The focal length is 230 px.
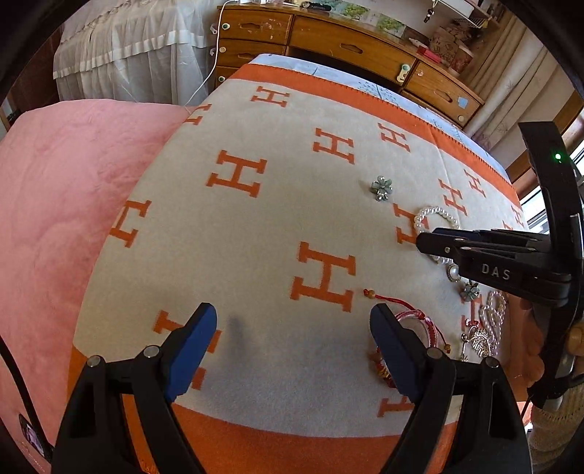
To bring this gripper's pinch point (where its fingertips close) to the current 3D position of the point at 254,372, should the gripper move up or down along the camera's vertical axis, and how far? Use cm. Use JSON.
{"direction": "down", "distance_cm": 4.6}

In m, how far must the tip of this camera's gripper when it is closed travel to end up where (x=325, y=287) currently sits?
0.04

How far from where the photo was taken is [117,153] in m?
0.33

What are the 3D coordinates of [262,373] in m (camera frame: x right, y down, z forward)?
(-0.018, 0.082, 0.128)

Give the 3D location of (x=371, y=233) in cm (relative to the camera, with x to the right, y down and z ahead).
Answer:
(6.9, -1.2, 18.5)

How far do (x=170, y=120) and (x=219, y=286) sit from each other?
44.6 centimetres

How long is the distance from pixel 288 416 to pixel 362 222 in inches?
6.45

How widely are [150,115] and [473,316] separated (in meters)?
0.69

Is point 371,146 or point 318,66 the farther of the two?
point 318,66

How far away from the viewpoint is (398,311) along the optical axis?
16.1cm

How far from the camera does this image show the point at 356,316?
0.506 ft

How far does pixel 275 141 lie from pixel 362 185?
0.319ft

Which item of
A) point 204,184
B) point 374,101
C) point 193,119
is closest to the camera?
point 204,184

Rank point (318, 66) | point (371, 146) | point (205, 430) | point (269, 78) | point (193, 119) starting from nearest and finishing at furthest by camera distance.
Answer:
point (205, 430), point (193, 119), point (371, 146), point (269, 78), point (318, 66)

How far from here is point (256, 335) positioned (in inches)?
5.42

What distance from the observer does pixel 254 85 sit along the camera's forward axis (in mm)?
254

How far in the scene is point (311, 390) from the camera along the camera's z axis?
128 millimetres

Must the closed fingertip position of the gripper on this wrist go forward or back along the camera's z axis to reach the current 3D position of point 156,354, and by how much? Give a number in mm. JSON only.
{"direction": "back", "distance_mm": 61}

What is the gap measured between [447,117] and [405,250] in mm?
942

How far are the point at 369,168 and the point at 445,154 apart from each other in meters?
0.19

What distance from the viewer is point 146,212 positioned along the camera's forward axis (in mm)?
156

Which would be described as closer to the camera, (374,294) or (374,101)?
(374,294)

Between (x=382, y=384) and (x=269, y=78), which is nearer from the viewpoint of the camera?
(x=382, y=384)

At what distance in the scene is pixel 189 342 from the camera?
82mm

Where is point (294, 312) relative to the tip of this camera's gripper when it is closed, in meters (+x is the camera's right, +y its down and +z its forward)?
(0.003, 0.010, 0.018)

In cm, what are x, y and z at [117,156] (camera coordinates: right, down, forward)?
(-34.7, -18.2, 32.2)

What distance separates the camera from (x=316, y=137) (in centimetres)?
22.4
